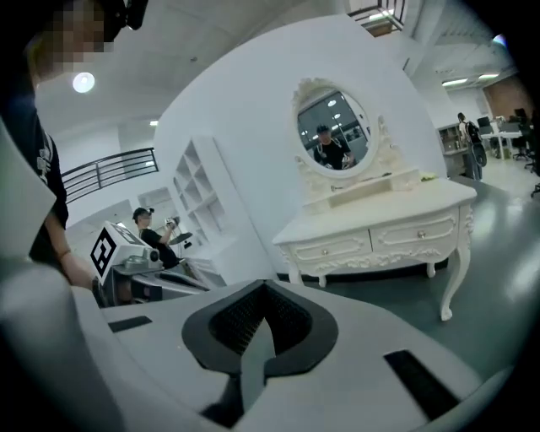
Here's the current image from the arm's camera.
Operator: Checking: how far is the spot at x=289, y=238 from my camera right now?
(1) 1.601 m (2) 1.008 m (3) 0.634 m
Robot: 3
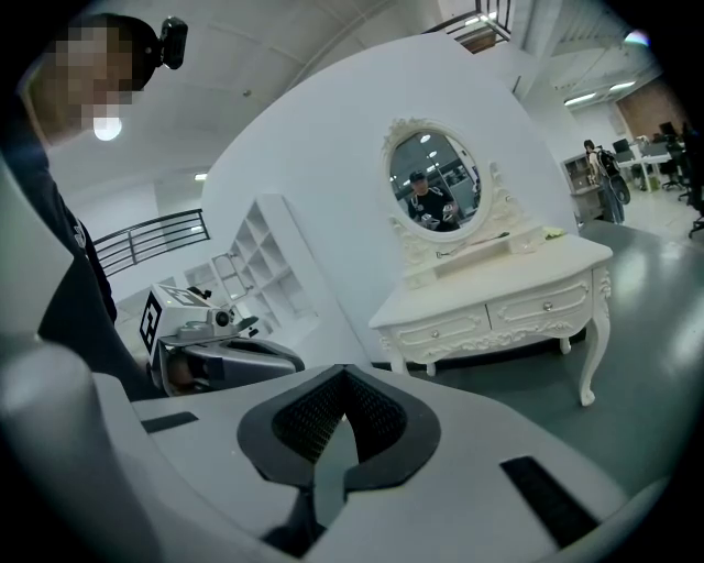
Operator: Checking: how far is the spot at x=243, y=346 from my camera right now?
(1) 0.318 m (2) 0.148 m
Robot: 2
